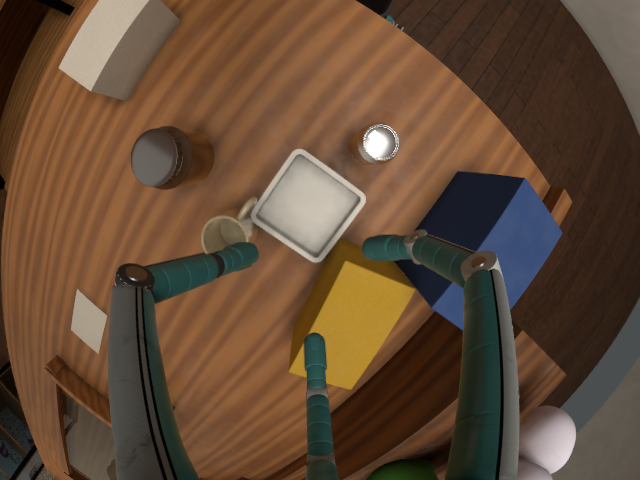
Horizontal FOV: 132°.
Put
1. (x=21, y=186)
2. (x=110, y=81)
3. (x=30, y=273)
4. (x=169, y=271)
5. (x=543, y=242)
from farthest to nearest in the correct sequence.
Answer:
1. (x=30, y=273)
2. (x=21, y=186)
3. (x=110, y=81)
4. (x=543, y=242)
5. (x=169, y=271)

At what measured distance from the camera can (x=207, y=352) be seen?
0.580 meters

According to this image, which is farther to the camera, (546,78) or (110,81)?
(546,78)

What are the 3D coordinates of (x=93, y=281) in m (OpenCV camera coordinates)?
(-0.568, 0.104, 0.528)

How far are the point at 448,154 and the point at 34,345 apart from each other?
1456mm

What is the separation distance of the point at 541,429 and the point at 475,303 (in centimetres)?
44.8

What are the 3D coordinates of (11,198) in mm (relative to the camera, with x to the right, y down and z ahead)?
(-938, -126, 455)

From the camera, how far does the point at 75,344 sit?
1.910 feet

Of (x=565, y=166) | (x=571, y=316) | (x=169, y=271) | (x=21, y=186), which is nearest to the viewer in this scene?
(x=169, y=271)

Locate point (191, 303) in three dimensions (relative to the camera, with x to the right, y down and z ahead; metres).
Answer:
(-0.278, 0.137, 0.545)

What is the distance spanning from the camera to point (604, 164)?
1384mm

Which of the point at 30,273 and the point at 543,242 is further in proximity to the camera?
the point at 30,273

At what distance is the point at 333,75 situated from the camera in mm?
436

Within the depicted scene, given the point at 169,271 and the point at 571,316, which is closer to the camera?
the point at 169,271

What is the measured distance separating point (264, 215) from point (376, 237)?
364 mm

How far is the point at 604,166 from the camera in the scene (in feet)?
4.555

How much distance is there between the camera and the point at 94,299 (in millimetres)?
541

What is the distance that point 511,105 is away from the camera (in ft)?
4.251

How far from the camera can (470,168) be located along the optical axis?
1.591 feet

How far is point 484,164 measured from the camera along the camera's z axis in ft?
1.584

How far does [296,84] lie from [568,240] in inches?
89.72

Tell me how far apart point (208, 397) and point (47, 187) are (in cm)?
70.9

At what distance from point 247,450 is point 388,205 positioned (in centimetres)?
84.7
